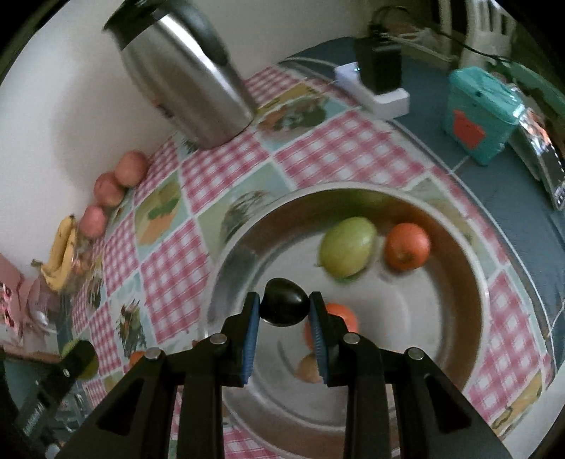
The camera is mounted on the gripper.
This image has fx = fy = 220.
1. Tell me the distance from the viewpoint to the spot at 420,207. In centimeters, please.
14.0 centimetres
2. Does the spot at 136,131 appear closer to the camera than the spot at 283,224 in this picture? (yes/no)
no
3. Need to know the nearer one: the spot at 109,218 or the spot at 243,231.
the spot at 243,231
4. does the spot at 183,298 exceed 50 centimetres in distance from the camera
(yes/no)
no
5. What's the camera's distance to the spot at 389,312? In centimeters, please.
15.6 centimetres
